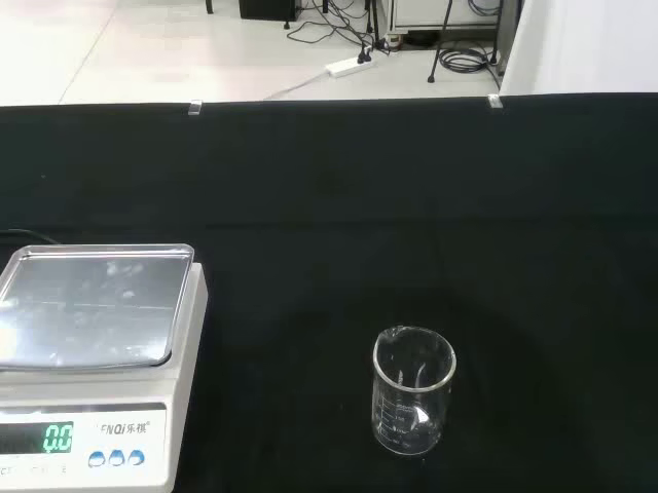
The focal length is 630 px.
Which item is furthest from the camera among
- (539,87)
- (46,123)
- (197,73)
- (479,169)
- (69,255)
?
(197,73)

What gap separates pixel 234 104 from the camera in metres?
1.031

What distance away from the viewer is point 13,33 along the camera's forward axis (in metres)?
2.992

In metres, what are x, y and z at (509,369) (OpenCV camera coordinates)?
(0.175, 0.120, 0.622)

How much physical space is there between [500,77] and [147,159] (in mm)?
2094

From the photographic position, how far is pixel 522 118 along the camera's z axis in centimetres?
100.0

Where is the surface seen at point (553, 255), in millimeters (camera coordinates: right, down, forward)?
(264, 9, 752)

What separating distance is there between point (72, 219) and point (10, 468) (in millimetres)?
373

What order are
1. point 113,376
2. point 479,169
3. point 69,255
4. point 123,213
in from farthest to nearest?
1. point 479,169
2. point 123,213
3. point 69,255
4. point 113,376

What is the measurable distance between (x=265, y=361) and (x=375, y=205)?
287mm

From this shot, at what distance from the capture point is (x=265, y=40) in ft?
9.702

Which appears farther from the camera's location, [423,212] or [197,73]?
[197,73]

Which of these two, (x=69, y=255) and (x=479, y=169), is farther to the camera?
(x=479, y=169)

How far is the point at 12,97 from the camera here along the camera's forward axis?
2.516m

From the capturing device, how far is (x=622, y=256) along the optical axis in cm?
75.2

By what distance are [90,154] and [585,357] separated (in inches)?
27.75

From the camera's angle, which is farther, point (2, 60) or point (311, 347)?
point (2, 60)

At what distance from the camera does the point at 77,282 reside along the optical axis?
24.03 inches

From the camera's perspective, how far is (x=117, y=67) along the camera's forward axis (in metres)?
2.730

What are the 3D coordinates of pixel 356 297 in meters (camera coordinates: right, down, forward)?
(0.027, 0.056, 0.696)

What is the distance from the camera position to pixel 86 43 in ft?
9.528

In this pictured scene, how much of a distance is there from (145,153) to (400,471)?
600 mm

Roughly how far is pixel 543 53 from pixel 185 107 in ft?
3.551
